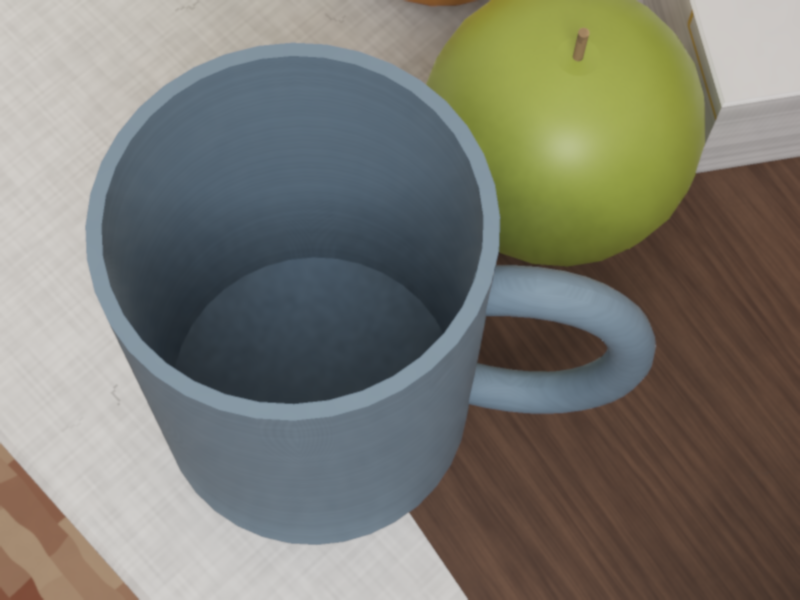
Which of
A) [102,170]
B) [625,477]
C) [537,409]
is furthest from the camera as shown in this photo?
[625,477]

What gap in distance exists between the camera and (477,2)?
41.3 centimetres

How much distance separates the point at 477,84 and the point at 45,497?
0.820 m

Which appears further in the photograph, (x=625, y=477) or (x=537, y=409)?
(x=625, y=477)

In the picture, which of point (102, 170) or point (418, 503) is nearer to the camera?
point (102, 170)

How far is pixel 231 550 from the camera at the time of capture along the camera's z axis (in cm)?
35.5

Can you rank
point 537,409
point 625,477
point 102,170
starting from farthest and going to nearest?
point 625,477
point 537,409
point 102,170

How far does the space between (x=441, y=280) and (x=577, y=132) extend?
0.048 meters

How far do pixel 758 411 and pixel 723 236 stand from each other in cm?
4.8

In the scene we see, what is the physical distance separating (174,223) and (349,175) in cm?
4.1

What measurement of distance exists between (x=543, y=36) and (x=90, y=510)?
6.18 inches

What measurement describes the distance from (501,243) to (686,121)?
2.04 inches

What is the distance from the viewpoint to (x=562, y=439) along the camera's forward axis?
1.200 ft

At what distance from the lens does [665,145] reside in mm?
336

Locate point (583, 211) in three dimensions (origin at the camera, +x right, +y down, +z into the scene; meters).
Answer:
(0.042, -0.020, 0.336)

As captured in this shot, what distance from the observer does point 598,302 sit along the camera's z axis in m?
0.285

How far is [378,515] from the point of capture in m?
0.342

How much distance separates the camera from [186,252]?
13.34 inches

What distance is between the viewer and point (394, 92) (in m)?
0.288

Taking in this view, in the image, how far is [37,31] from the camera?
0.407m

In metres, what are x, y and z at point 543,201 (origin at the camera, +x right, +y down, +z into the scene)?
(0.033, -0.023, 0.335)

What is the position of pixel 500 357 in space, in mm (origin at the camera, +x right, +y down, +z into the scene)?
(26, 15, 373)
